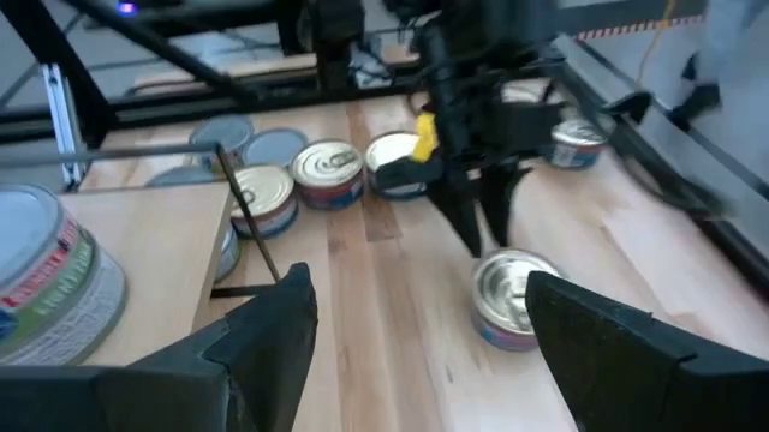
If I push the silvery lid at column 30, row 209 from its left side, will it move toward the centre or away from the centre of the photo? toward the centre
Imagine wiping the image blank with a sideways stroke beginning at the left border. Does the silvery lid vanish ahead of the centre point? yes
